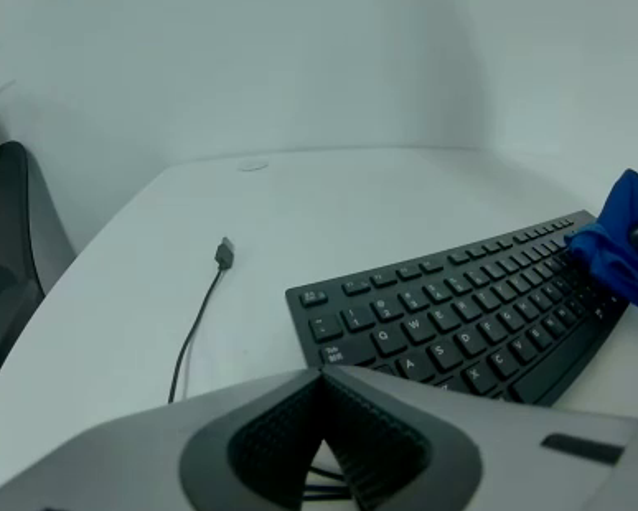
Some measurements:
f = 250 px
Prompt: Report the depth value at point <272, 297>.
Response: ~0.182 m.

Prompt: Not the pixel distance, the real one: how far is point <497, 294> from point <482, 200>?
Response: ~0.213 m.

Prompt: I want to know how far point <345, 170> is from the camera.
Response: ~0.399 m.

Prompt: How far is point <272, 297> to point <525, 378>?
Response: ~0.166 m.

Prompt: In terms of distance from the camera, does point <497, 294> exceed point <271, 282>?
Response: No.

Prompt: What distance is there between point <345, 170> and point <271, 282>?
Response: ~0.274 m.

